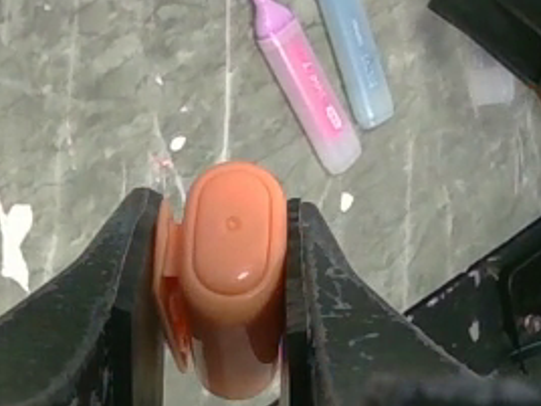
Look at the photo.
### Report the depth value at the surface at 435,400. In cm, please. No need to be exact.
3

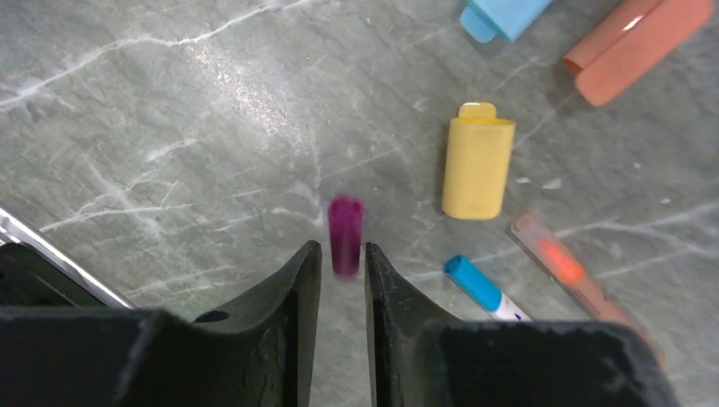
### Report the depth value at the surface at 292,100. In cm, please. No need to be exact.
15

